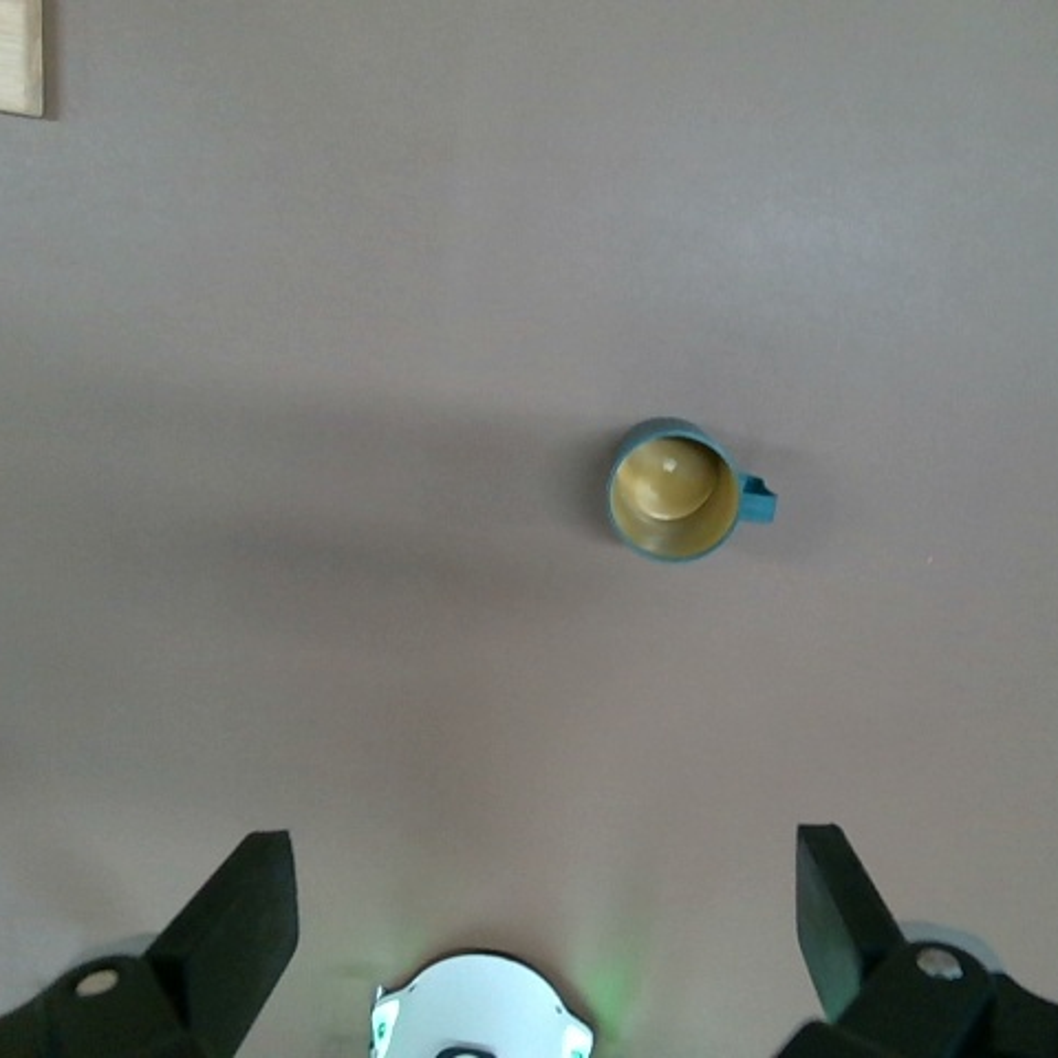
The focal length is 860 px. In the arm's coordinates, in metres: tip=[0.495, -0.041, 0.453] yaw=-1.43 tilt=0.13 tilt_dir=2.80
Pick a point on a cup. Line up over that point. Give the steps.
Cup: at (677, 494)
Spot straight below the gripper: (619, 473)
Error right in the image ~ 0.040 m
Error up in the image ~ -0.017 m
Image right, in the arm's axes = (cos(yaw), sin(yaw)) = (cos(-1.43), sin(-1.43)) = (0.140, -0.990)
Image up, in the arm's axes = (-sin(yaw), cos(yaw)) = (0.990, 0.140)
Move = error right * image right + error up * image up = 0.040 * (0.140, -0.990) + (-0.017) * (0.990, 0.140) = (-0.011, -0.042) m
Goal = tip + move = (0.495, -0.041) + (-0.011, -0.042) = (0.484, -0.083) m
Length of the move = sqrt((-0.011)**2 + (-0.042)**2) = 0.043 m
Lined up already (within 0.02 m)? 0.043 >= 0.02, so no
